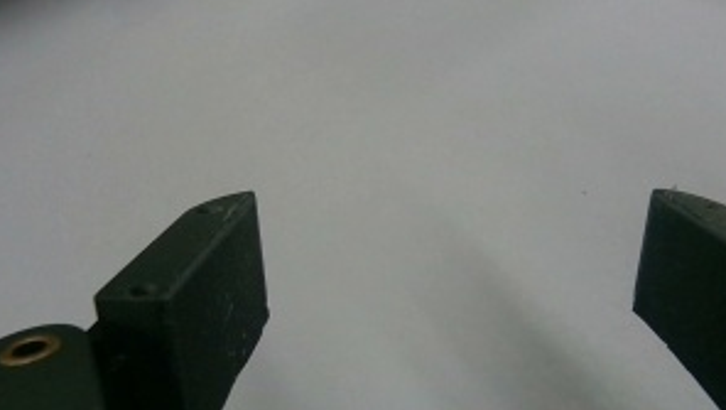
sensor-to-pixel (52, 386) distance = 0.07 metres
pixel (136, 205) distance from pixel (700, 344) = 0.20 metres
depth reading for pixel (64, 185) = 0.24 metres
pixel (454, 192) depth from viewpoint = 0.18 metres
